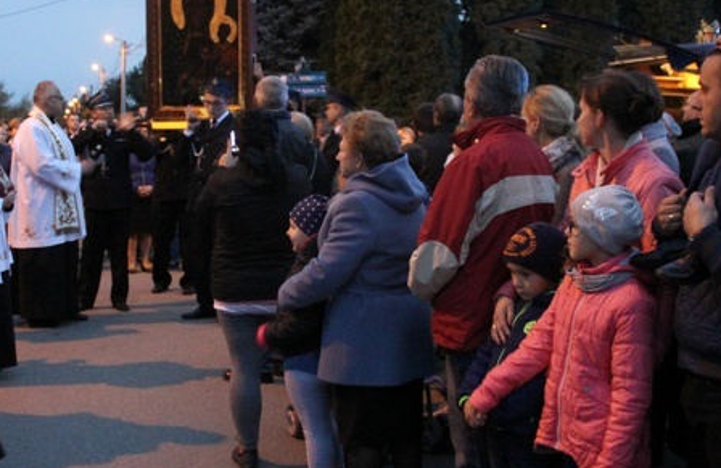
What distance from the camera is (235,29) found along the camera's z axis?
40.0 feet

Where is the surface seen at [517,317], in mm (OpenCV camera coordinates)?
(617, 330, 4385)

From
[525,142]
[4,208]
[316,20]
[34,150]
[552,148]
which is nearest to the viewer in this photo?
[525,142]

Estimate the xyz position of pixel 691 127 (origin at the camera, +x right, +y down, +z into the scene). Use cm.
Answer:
(191, -61, 649)

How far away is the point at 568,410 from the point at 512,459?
46 cm

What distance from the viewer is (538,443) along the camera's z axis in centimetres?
406

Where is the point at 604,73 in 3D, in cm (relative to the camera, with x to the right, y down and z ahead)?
(97, -64, 448)

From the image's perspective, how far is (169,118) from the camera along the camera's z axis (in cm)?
1280

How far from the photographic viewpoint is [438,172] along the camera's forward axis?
7858 mm

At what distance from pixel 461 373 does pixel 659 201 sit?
118cm

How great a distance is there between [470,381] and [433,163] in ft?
11.7

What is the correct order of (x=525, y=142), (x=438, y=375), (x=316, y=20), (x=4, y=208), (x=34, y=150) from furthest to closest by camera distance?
(x=316, y=20) > (x=34, y=150) > (x=4, y=208) > (x=438, y=375) > (x=525, y=142)

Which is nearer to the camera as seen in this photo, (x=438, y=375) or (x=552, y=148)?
(x=552, y=148)

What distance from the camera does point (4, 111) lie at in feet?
179

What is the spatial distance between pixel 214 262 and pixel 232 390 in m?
0.73

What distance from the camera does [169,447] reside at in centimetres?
675

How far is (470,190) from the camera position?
182 inches

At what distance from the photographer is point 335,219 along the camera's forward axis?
5126 mm

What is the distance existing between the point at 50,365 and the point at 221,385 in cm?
168

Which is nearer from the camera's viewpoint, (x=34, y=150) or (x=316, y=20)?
(x=34, y=150)

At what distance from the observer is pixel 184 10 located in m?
12.4

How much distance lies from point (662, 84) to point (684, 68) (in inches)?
24.6

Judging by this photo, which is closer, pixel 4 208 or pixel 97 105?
pixel 4 208
